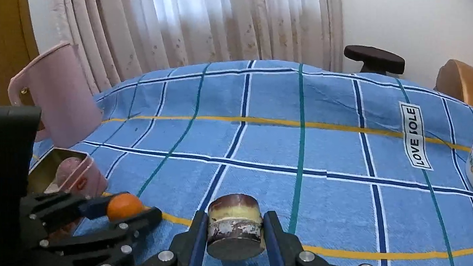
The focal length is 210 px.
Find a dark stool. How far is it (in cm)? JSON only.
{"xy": [373, 59], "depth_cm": 128.3}
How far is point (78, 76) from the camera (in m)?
0.31
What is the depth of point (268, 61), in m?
0.28
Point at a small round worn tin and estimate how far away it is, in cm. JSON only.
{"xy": [235, 229], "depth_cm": 10.4}
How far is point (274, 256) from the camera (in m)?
0.09
